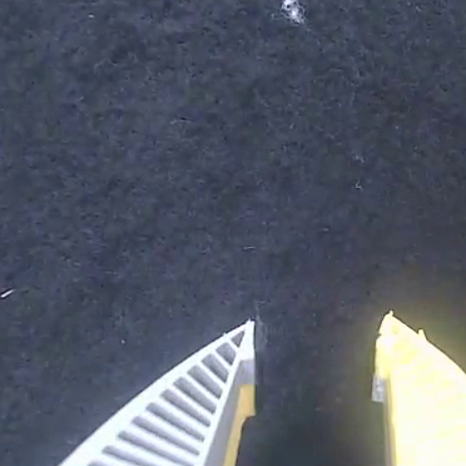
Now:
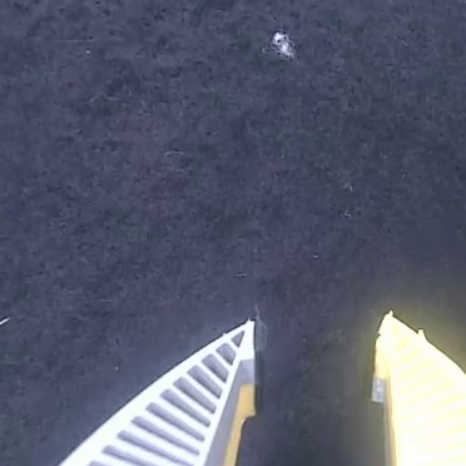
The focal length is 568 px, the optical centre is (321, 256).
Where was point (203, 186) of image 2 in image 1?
[210, 156]
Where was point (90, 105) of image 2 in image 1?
[94, 72]
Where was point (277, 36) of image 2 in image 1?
[286, 2]
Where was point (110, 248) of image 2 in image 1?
[116, 220]
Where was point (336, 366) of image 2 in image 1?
[346, 342]
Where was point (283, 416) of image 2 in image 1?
[292, 391]
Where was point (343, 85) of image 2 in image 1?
[355, 53]
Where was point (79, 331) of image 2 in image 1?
[84, 303]
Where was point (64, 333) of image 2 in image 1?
[69, 306]
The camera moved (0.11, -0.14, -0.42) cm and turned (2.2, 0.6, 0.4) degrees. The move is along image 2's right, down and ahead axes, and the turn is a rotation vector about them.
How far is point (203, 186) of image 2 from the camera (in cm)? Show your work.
In image 1: (210, 156)
Lens distortion: small
Corrected for the turn = (210, 156) rotated by (-2.2, -0.6, -0.4) degrees = (204, 179)
Parallax in y = 179 - 186 = -7 px, too small to triangulate
Depth ≈ 17.3 cm
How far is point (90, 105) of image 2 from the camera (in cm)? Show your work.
In image 1: (94, 72)
Lens distortion: small
Corrected for the turn = (94, 72) rotated by (-2.2, -0.6, -0.4) degrees = (89, 97)
Parallax in y = 97 - 105 = -8 px, too small to triangulate
Depth ≈ 17.2 cm
